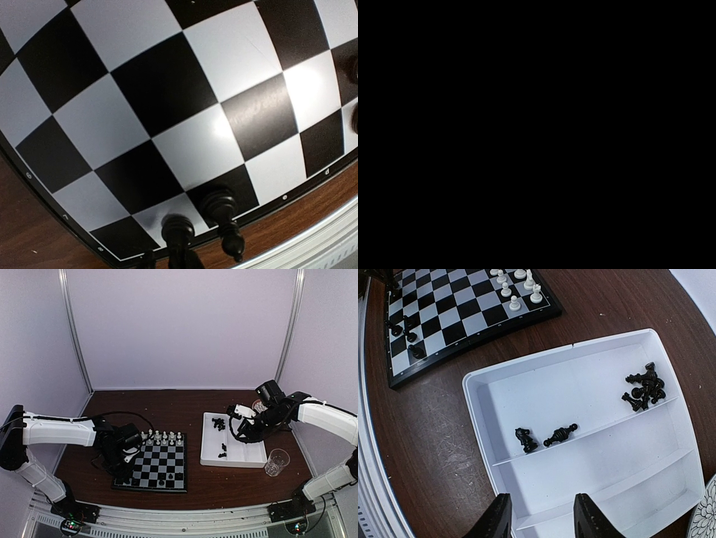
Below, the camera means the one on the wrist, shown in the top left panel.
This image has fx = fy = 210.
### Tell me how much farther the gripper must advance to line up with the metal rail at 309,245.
roughly 0.042 m

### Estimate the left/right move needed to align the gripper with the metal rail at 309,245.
0.137 m to the right

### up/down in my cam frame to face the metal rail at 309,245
down

